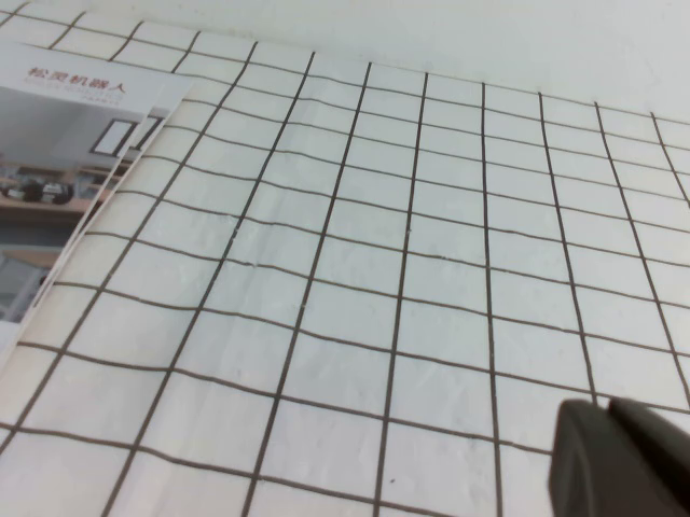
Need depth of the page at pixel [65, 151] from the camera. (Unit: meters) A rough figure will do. 0.38
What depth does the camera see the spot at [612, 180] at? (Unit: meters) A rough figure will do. 0.47
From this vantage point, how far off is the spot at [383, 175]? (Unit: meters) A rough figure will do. 0.43
